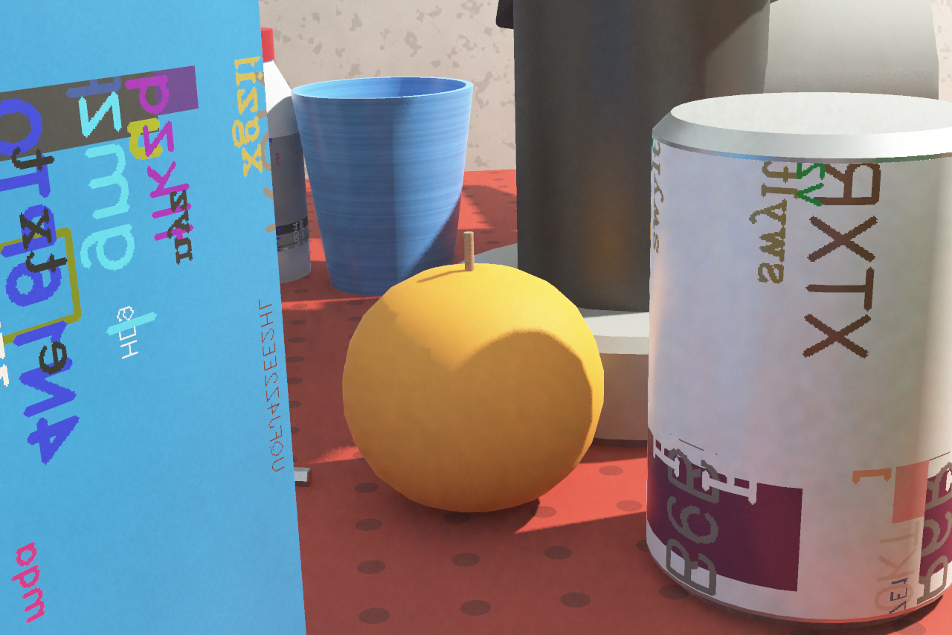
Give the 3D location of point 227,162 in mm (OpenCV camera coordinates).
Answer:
(-37, -23, 188)

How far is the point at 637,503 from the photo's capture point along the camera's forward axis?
34.2 centimetres

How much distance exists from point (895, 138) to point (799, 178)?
20mm

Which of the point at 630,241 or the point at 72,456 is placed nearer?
the point at 72,456

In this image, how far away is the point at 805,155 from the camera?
246 millimetres

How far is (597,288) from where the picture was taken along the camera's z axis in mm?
394

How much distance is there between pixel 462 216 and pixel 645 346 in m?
0.334

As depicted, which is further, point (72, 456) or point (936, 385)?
point (936, 385)

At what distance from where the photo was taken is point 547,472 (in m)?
0.320

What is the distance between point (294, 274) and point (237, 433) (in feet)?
1.241

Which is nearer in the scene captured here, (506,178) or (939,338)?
(939,338)

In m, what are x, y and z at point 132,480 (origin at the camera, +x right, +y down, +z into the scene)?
(-0.050, 0.023, 0.181)

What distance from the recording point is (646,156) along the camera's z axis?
1.240ft

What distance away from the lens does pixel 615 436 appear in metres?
0.375

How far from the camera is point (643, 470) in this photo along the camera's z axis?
1.192ft

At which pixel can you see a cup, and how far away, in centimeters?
[384, 174], 52.1 centimeters

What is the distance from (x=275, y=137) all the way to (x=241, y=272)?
1.204 ft

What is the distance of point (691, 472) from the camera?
0.281 meters
